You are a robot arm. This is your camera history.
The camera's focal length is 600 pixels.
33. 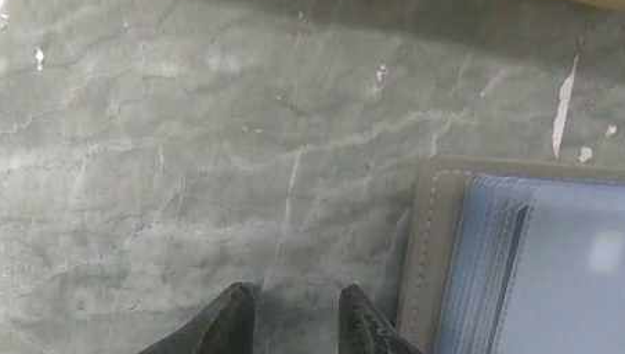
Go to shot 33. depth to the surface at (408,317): 15.6cm
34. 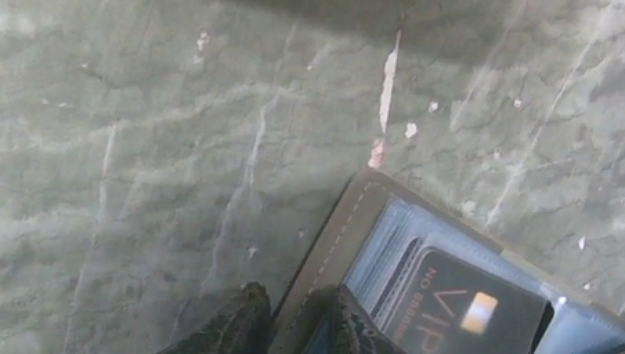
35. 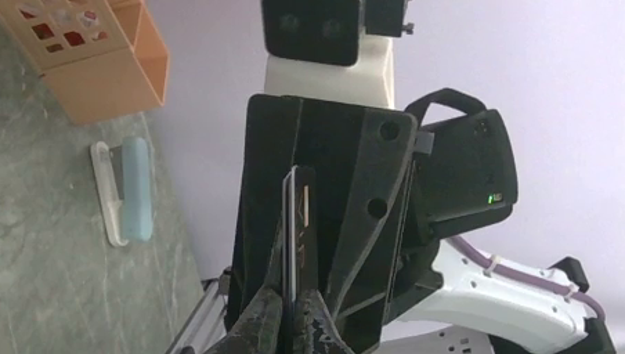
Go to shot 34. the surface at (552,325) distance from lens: 18.0cm
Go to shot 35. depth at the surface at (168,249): 73.6cm
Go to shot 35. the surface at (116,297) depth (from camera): 57.8cm
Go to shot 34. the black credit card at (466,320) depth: 16.5cm
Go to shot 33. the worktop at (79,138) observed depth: 13.7cm
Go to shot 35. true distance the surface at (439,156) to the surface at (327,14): 11.3cm
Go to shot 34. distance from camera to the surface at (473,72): 16.3cm
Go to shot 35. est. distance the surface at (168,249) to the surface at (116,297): 16.1cm
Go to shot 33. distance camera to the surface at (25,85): 13.3cm
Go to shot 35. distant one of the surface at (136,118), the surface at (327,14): the surface at (136,118)
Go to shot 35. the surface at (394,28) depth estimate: 26.1cm
